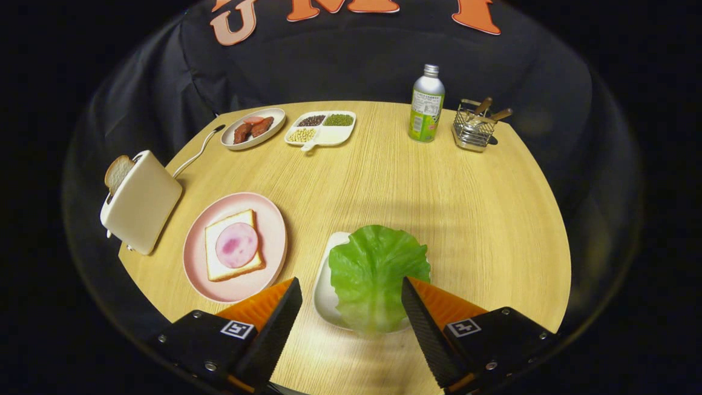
Which is nearest the camera out of the pink plate located at column 268, row 219 and the small white tray located at column 325, row 285?
Answer: small white tray
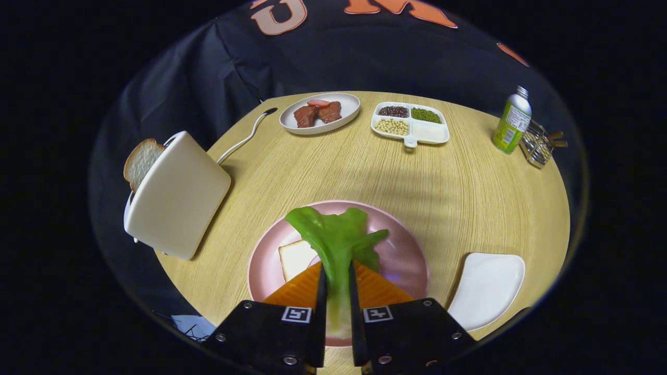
Which is nearest the camera out of the point at column 230, row 257 and the bread located at column 295, row 258?
Answer: bread located at column 295, row 258
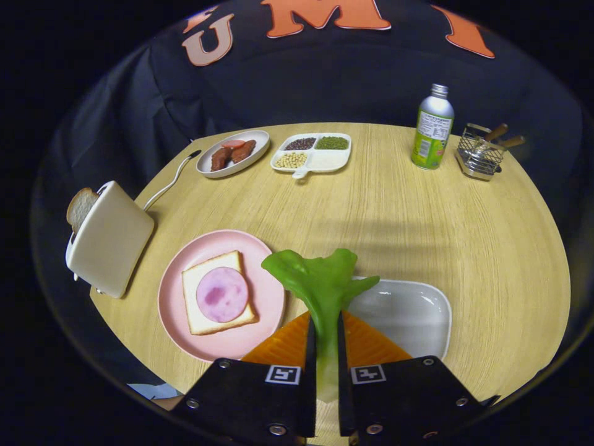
Which is nearest the camera out of the pink plate located at column 173, row 303 and the white tray located at column 414, row 310?
Answer: white tray
